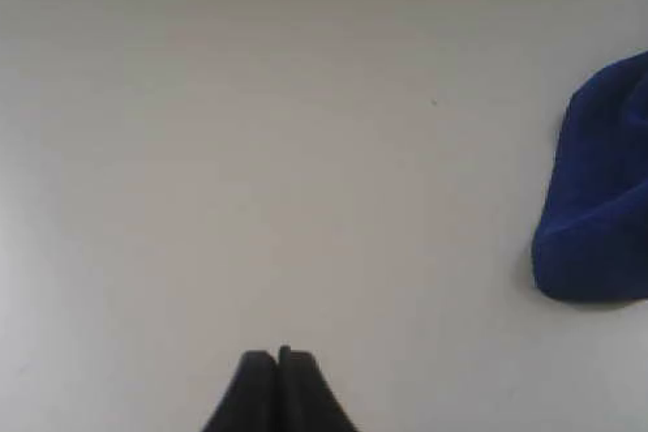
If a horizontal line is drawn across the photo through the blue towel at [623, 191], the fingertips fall below it.
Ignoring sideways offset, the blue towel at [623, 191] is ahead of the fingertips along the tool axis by 20.3 cm.
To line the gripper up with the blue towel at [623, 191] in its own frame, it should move 17.3 cm to the right and 2.3 cm down.
